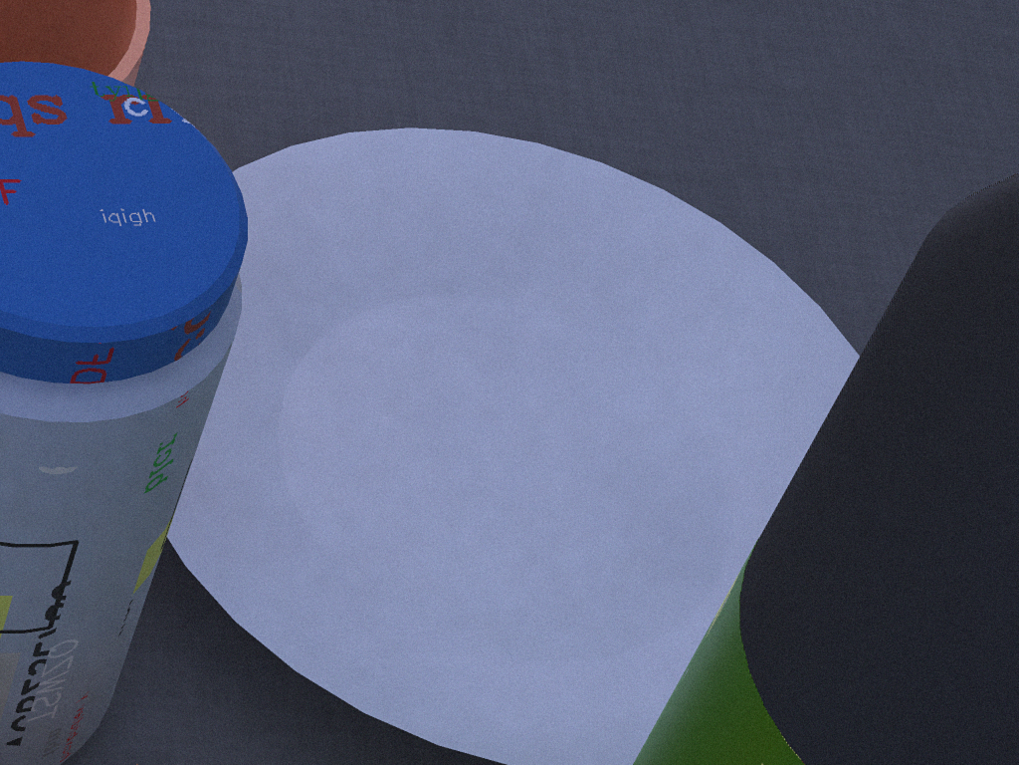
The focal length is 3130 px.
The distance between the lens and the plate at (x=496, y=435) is 75.8 cm.
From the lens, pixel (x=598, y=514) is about 75.1 cm away.
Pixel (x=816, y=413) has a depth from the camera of 78.0 cm.
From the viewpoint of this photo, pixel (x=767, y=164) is 86.2 cm away.
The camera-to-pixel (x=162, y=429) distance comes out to 57.7 cm.
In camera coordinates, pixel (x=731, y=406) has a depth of 78.3 cm.
